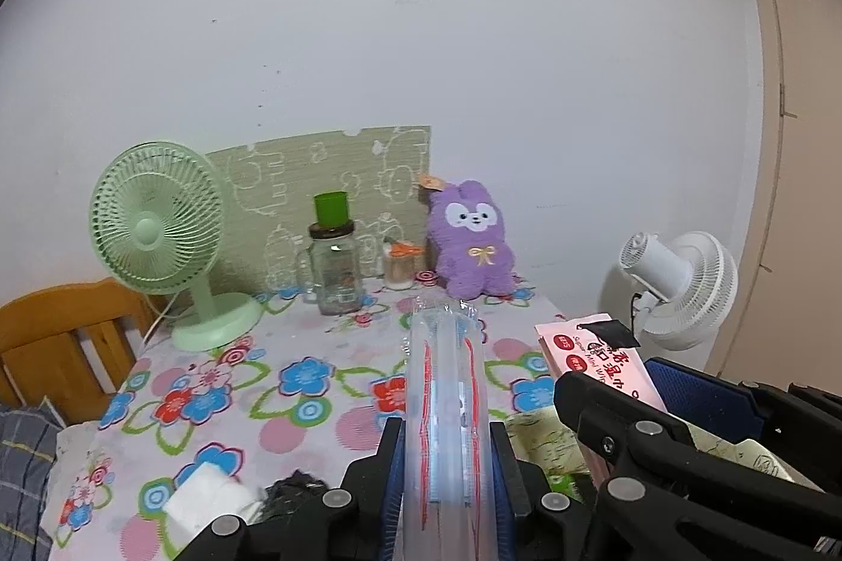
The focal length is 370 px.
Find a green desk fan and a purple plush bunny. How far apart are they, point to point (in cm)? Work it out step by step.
Green desk fan: pixel (156, 211), depth ≈ 33.6 cm
Purple plush bunny: pixel (466, 225), depth ≈ 59.9 cm
Gap in the image plane ≈ 39.4 cm
Depth gap = 59.9 - 33.6 = 26.3 cm
Straight-line distance = √(gap in the image plane² + depth gap²) = √(39.4² + 26.3²) = 47.4 cm
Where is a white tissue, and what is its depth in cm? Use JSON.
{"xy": [209, 495], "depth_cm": 25.4}
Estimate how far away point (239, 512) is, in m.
0.246
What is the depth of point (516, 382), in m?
0.435
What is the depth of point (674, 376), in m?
0.120
